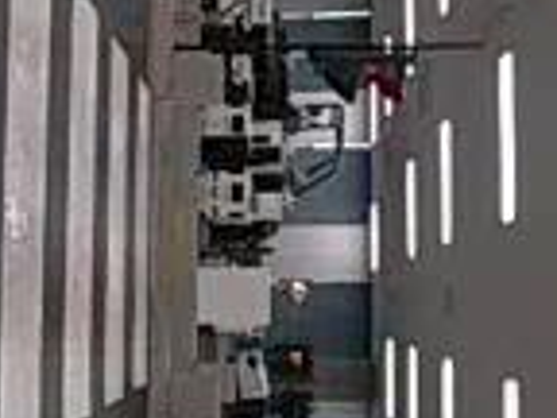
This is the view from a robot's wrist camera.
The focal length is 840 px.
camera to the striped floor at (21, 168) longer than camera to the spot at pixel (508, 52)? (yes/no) No
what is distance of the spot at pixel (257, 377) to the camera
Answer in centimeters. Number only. 1344.0
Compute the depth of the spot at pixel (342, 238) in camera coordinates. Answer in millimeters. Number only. 13714
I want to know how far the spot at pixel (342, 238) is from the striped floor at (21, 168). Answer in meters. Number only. 10.628
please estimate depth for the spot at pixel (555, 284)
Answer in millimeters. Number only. 5477
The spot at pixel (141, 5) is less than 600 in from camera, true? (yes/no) Yes
